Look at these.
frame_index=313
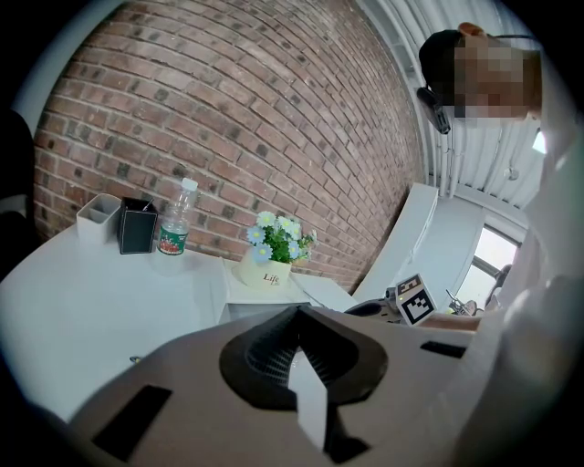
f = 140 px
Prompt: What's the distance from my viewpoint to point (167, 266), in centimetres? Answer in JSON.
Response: {"answer_cm": 24.8}

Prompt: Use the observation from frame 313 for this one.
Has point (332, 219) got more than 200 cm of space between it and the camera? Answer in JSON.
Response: {"answer": false}

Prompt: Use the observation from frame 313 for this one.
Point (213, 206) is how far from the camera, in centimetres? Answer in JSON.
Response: {"answer_cm": 40.7}

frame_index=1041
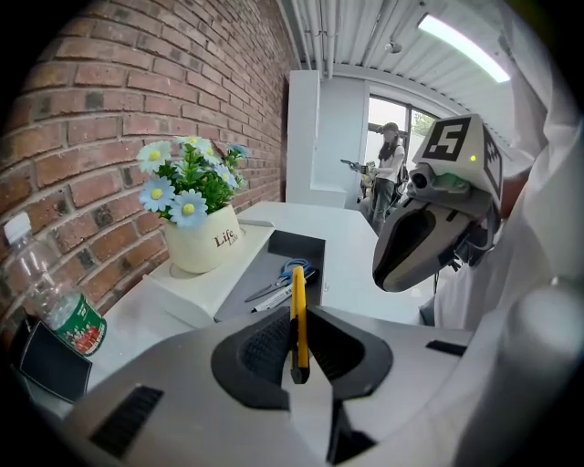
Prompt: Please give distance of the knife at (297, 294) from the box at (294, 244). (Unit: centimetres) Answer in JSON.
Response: {"answer_cm": 21.7}

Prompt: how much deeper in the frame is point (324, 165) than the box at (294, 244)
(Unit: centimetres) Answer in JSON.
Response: {"answer_cm": 190.7}

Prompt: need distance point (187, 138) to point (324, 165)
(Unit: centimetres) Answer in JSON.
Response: {"answer_cm": 253.9}

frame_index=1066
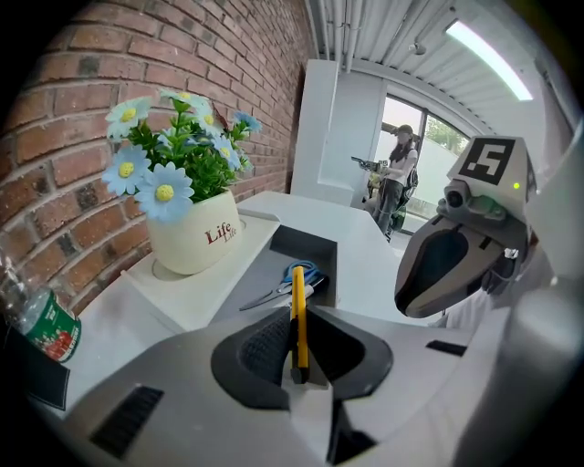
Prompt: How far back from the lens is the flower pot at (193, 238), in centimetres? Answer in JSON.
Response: {"answer_cm": 12.5}

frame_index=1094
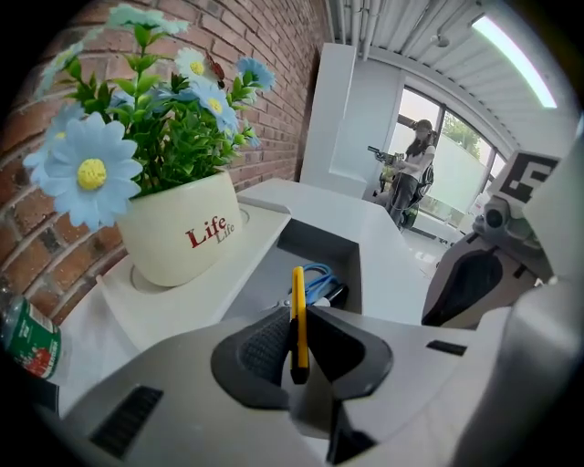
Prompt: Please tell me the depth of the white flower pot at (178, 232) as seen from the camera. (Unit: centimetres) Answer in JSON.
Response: {"answer_cm": 8.3}

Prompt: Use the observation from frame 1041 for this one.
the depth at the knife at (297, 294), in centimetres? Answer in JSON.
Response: {"answer_cm": 12.7}

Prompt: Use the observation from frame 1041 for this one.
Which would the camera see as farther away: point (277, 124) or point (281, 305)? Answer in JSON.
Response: {"answer": "point (277, 124)"}

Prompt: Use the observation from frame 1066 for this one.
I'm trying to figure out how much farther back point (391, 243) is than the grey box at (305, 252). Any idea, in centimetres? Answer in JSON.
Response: {"answer_cm": 179.9}

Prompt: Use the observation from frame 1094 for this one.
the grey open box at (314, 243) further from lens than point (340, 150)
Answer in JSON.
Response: {"answer": false}

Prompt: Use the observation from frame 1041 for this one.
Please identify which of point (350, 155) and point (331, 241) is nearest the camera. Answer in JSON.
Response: {"answer": "point (331, 241)"}

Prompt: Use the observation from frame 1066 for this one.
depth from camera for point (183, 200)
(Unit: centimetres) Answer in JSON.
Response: {"answer_cm": 7.6}

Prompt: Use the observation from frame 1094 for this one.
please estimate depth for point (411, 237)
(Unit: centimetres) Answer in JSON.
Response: {"answer_cm": 215.2}

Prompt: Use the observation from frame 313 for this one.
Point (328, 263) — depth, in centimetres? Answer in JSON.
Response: {"answer_cm": 88.8}

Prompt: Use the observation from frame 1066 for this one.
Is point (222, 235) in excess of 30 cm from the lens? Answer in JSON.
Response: {"answer": false}

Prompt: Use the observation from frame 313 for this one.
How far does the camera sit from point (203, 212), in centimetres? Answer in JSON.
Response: {"answer_cm": 39.7}

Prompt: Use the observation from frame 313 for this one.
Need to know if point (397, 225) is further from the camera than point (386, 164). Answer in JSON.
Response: {"answer": true}

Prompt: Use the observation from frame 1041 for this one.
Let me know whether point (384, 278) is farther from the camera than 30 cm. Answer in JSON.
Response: {"answer": false}

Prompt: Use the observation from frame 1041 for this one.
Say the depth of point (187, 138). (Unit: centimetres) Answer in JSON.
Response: {"answer_cm": 9.6}

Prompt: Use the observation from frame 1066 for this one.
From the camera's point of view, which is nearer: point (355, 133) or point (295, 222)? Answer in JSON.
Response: {"answer": "point (295, 222)"}

